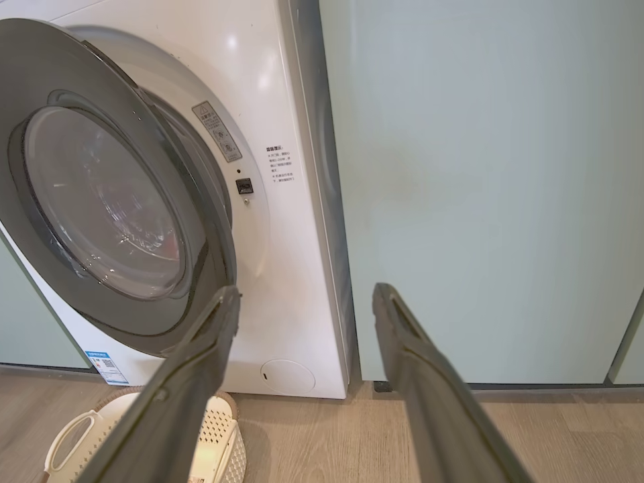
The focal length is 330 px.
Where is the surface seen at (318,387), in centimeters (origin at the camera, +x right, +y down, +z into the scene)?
(-0.8, 28.9, 64.9)

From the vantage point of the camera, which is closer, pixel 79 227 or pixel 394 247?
pixel 394 247

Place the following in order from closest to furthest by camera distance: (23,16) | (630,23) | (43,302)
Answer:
(630,23) < (23,16) < (43,302)

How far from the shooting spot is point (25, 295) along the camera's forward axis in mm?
656

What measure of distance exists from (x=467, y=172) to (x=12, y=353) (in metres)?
1.142

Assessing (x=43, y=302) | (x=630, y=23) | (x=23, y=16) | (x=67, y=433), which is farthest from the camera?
(x=43, y=302)

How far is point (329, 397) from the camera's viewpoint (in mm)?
660

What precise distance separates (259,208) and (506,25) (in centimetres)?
36.0

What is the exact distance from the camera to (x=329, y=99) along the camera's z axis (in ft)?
1.317

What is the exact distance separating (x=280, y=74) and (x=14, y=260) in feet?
2.135

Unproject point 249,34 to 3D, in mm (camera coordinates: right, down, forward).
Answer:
(-83, -235, 365)

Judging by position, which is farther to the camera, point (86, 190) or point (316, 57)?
point (86, 190)

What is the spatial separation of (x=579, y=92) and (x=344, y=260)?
14.12 inches

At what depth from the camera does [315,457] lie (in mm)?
588

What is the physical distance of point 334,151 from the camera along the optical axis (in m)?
0.438

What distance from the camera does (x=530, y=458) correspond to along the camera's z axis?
553mm

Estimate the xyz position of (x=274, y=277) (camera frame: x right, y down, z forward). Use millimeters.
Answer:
(-76, 58, 524)

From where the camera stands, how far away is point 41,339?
734 millimetres

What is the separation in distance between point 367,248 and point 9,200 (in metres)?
0.581

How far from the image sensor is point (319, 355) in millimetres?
602

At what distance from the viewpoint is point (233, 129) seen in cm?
41.6

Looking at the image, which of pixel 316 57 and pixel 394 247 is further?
pixel 394 247

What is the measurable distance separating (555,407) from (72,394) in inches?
44.56
